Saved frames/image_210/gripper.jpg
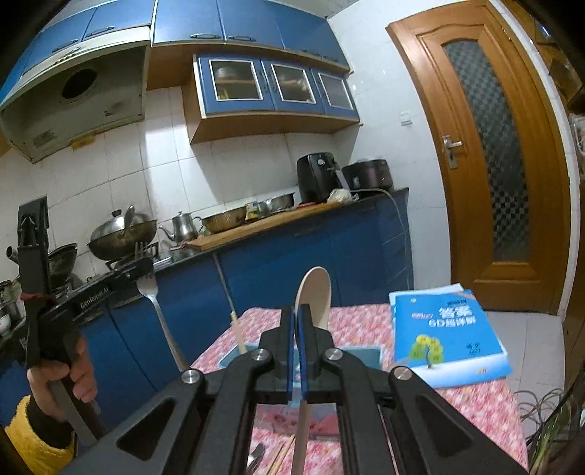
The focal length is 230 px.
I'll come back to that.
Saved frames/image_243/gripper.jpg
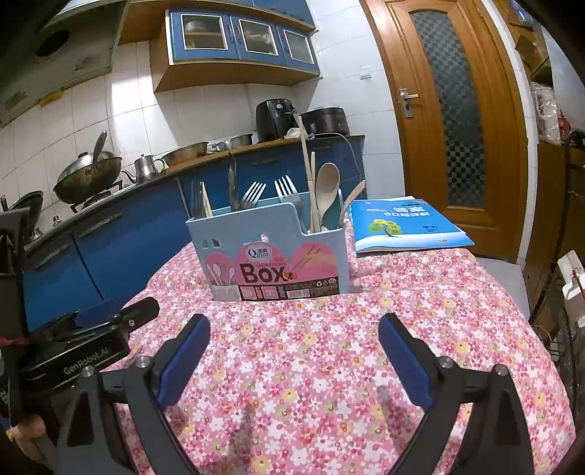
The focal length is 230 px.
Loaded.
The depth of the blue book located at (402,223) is fifteen inches.
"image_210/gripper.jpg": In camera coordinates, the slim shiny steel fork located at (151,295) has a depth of eight inches.
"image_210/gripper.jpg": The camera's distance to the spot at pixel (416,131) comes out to forty-three inches.
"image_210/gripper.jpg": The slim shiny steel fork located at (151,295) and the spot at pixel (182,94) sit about fifty inches from each other.
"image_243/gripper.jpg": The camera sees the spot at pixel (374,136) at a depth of fifty-one inches.
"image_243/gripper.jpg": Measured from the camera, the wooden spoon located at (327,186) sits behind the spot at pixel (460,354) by five inches.
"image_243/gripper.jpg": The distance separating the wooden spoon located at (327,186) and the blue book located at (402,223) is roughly eight inches.
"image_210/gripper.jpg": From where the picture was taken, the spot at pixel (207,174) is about forty-three inches away.
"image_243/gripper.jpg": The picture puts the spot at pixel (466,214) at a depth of forty-one inches.
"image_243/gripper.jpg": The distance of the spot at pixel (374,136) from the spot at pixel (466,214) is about thirty-one inches.
